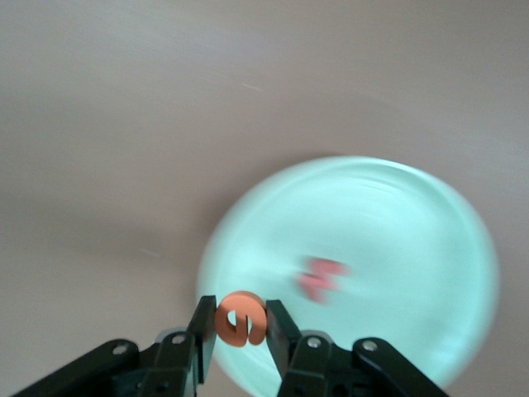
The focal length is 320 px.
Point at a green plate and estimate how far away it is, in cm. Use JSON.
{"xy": [410, 243], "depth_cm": 23.1}
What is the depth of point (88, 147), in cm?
22.1
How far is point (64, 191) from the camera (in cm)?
22.7
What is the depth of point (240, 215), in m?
0.212
